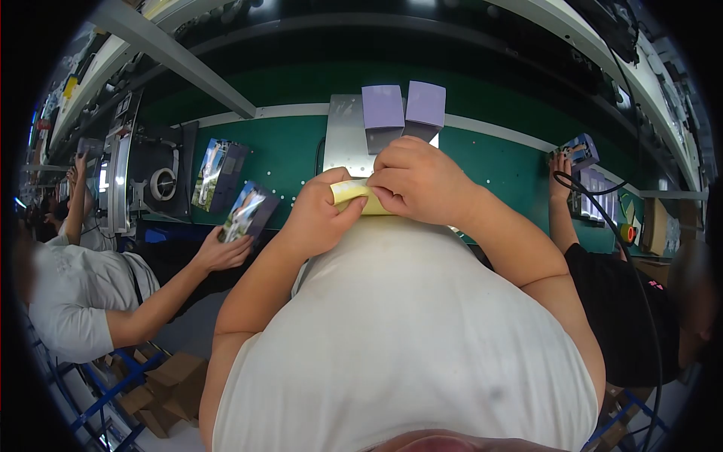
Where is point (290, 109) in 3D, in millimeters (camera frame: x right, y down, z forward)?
(-238, -377, 595)

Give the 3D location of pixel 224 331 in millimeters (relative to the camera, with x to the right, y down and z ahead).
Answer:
(-226, 149, 286)

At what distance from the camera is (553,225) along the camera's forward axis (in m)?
0.477

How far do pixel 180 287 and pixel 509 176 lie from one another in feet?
3.042

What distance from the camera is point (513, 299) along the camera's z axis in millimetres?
213

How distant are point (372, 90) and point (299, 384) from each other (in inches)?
15.65

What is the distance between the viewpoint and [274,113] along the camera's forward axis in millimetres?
589

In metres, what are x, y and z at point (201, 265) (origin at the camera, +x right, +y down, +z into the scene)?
(-0.397, 0.070, 0.438)

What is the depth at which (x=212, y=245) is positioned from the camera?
1.505 feet

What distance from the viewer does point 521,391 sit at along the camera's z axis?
131 mm

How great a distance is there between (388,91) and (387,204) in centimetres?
20.0

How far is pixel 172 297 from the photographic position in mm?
381

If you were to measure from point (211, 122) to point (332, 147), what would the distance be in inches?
18.64

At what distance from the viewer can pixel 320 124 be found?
61.0cm

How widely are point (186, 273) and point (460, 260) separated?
1.847 feet

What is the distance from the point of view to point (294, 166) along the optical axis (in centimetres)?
61.0

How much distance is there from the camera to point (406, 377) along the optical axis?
0.161 metres
